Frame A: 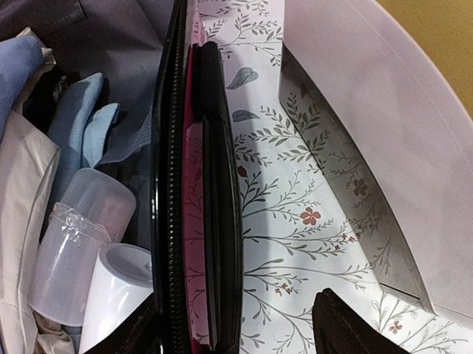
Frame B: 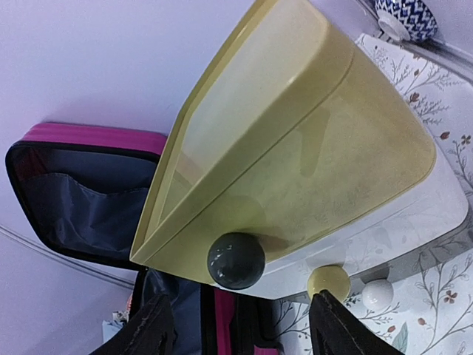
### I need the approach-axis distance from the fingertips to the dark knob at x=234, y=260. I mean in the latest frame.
20 millimetres

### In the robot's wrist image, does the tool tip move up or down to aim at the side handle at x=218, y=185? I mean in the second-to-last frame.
up

